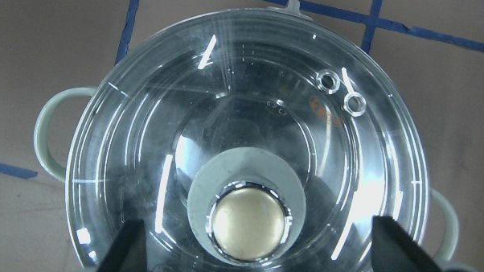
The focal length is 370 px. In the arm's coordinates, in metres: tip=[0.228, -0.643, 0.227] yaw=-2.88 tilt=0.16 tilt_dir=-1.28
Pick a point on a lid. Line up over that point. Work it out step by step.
Lid: at (222, 155)
Where the gripper would land: (252, 207)
Gap right in the image ≈ -0.015 m
Gap up in the image ≈ 0.024 m
Image right, in the arm's axes = (cos(yaw), sin(yaw)) = (cos(-2.88), sin(-2.88)) = (-0.966, -0.259)
Image up, in the arm's axes = (-sin(yaw), cos(yaw)) = (0.259, -0.966)
Move = gap right × image right + gap up × image up = -0.015 × (-0.966, -0.259) + 0.024 × (0.259, -0.966) = (0.021, -0.019) m
Target = tip + move = (0.228, -0.643) + (0.021, -0.019) = (0.249, -0.662) m
Length of the move = √(0.021² + (-0.019)²) = 0.028 m
Lined up before moving (within 0.02 m)? 0.028 ≥ 0.02, so no
